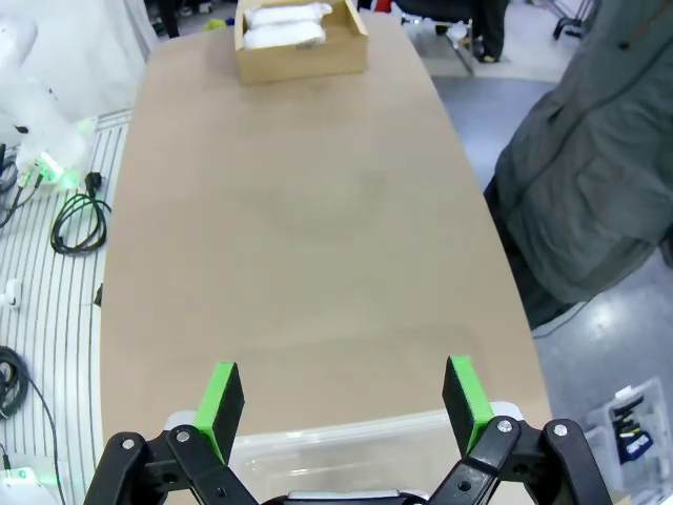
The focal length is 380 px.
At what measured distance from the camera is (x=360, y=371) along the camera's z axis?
1.494ft

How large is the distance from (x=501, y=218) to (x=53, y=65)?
2.069 meters

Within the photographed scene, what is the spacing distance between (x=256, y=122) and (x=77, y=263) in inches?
18.20

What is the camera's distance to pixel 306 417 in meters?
0.431

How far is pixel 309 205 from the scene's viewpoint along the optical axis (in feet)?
1.826

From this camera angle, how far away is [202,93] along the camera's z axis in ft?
2.196

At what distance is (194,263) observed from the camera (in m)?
0.516

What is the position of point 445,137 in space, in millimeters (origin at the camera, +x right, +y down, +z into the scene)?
(189, -211, 622)

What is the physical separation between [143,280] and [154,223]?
94mm

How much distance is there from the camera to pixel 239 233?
0.537 metres

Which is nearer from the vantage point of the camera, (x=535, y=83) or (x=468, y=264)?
(x=468, y=264)

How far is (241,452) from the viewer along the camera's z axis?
33.0 centimetres

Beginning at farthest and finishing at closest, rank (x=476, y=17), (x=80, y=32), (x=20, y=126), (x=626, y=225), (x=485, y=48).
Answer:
1. (x=485, y=48)
2. (x=476, y=17)
3. (x=80, y=32)
4. (x=20, y=126)
5. (x=626, y=225)

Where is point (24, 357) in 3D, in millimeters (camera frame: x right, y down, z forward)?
(-629, 198, 570)

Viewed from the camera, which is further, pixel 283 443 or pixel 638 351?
pixel 638 351

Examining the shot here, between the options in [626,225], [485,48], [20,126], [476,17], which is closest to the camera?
[626,225]

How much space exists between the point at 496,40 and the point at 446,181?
2.108 meters

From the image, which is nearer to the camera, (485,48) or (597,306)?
(597,306)

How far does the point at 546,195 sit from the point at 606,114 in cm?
18.3

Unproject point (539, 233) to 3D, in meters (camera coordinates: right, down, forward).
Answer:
(0.353, -0.045, 0.598)

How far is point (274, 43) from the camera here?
618 mm

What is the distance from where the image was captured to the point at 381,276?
511mm

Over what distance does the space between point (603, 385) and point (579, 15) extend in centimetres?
318.4
